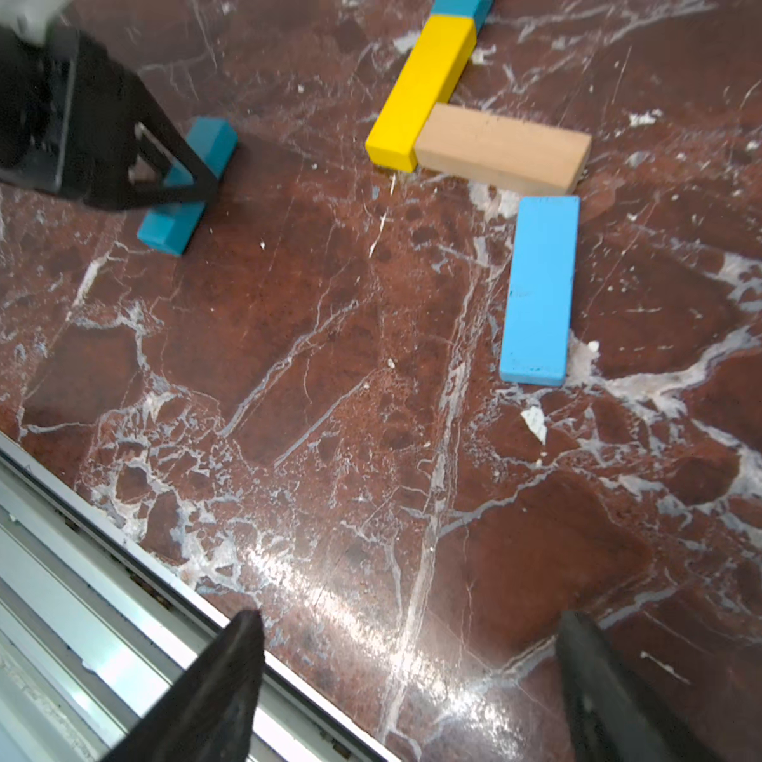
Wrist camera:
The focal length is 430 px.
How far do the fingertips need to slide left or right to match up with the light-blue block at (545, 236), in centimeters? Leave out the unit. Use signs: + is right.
7

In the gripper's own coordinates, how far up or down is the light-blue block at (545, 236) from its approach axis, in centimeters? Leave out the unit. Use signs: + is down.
-5

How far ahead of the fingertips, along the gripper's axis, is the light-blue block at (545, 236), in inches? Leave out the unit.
6

